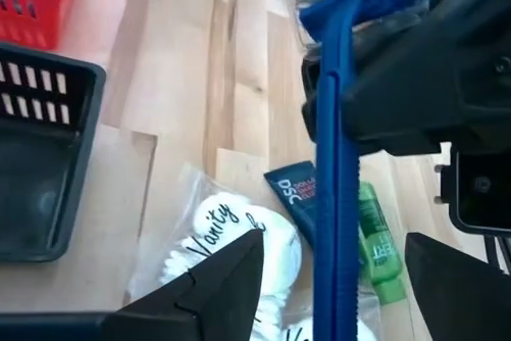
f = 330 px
With the camera held level facing south, which way from centre lies the black basket seen at x=39, y=87, east or west?
east
As seen from the camera, a string stretched from the gripper to the green Pert bottle seen at x=380, y=258 would run in which direction, right or left?
right
